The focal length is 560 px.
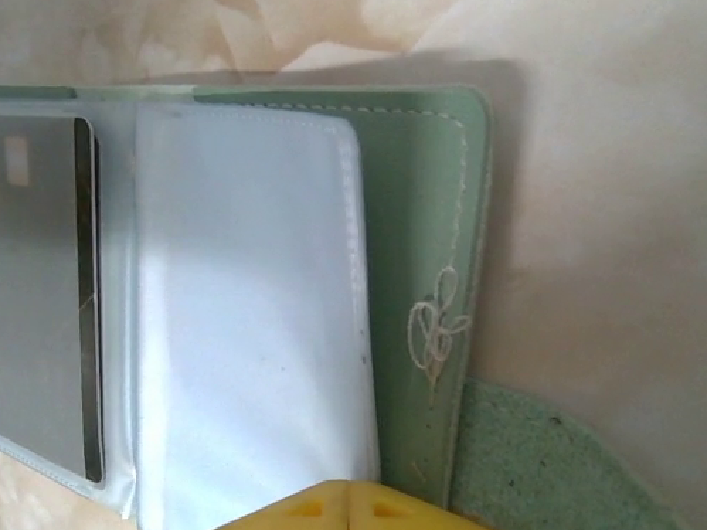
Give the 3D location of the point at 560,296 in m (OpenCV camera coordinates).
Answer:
(0.029, 0.004, 0.078)

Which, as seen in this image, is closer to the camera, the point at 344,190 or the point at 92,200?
the point at 344,190

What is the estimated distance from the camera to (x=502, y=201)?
0.081 meters

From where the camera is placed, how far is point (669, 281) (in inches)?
2.77

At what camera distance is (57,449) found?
14.4cm

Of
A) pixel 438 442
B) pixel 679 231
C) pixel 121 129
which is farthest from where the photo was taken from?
pixel 121 129

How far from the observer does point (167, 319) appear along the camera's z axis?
0.391 feet

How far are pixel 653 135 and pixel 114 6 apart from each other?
0.112 m

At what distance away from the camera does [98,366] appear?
0.134 meters

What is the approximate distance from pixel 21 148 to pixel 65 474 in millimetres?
86

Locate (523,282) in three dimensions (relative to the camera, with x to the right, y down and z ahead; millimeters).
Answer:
(24, 3, 80)

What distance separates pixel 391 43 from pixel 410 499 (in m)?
0.070

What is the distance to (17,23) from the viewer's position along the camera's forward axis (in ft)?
0.477

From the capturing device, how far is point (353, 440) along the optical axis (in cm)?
9.5

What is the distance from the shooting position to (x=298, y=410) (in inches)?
3.97

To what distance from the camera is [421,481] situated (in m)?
0.093

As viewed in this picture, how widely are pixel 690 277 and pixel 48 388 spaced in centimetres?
14.7

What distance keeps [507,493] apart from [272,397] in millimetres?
45

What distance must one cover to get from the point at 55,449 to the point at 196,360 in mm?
62

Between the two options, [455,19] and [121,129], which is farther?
[121,129]

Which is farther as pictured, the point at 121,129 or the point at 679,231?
the point at 121,129

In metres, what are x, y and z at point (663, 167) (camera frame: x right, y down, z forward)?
(0.038, -0.012, 0.070)

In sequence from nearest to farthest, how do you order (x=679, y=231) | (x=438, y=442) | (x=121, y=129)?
(x=679, y=231) → (x=438, y=442) → (x=121, y=129)
